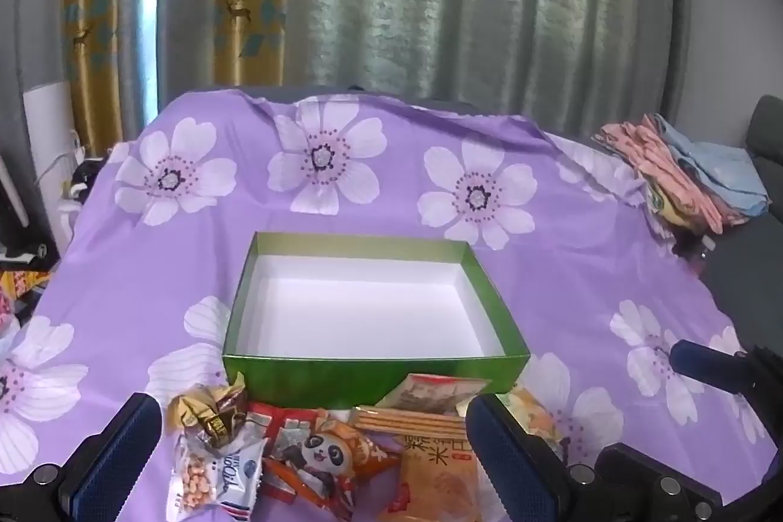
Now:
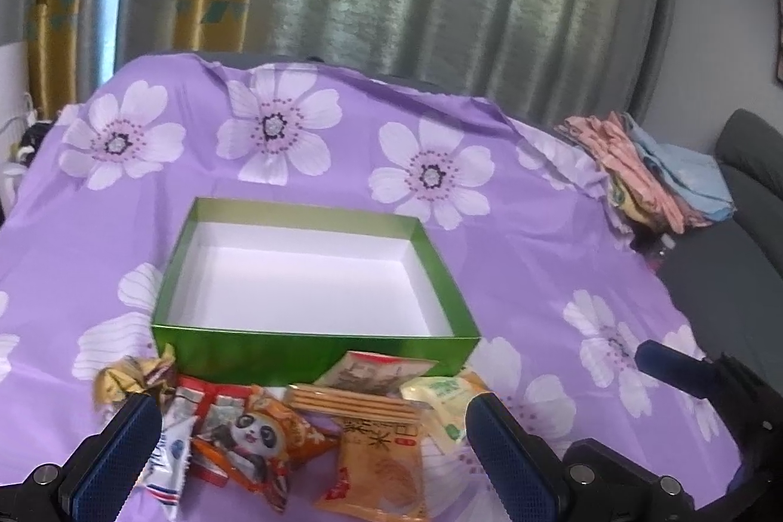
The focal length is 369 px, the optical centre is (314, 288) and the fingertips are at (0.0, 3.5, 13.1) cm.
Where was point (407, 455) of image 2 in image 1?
[463, 470]
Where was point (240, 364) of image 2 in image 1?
[308, 389]
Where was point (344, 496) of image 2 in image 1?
[405, 508]
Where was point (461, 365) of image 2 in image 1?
[513, 382]
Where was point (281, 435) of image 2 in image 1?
[348, 454]
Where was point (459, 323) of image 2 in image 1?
[510, 342]
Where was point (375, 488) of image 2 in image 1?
[434, 501]
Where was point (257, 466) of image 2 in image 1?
[325, 483]
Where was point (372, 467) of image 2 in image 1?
[432, 481]
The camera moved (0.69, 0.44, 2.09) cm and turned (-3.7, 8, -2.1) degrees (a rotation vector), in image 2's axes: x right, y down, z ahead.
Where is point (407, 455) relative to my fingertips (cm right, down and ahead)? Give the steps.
Match in image 1: (463, 470)
Lens distortion: too large to triangulate
Estimated depth ≈ 24.0 cm
Right of the camera ≈ 6.7 cm
Down from the camera ≈ 12.0 cm
Offset = (right, down, depth) - fingertips = (6.7, 12.0, 24.0) - (0.0, 3.5, 13.1) = (6.7, 8.5, 10.9) cm
Would closing now pinch that exact spot? no
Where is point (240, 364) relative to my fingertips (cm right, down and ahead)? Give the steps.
Match in image 1: (308, 389)
Lens distortion: too large to triangulate
Estimated depth ≈ 28.4 cm
Right of the camera ≈ -5.9 cm
Down from the camera ≈ 6.0 cm
Offset = (right, down, depth) - fingertips = (-5.9, 6.0, 28.4) - (0.0, 3.5, 13.1) = (-5.9, 2.5, 15.3) cm
Would closing now pinch that exact spot? no
